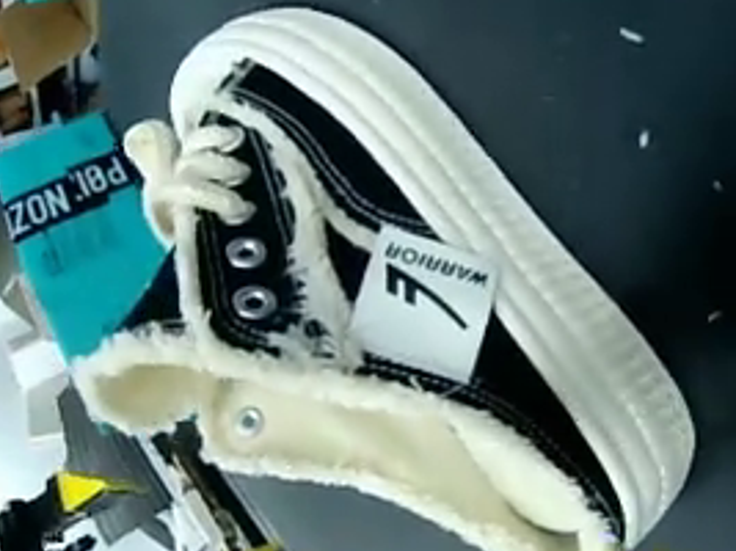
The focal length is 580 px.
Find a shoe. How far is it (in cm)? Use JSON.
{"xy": [401, 320], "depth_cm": 15.0}
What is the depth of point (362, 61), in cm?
18.0
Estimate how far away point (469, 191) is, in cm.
17.0
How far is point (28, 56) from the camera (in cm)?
119.5
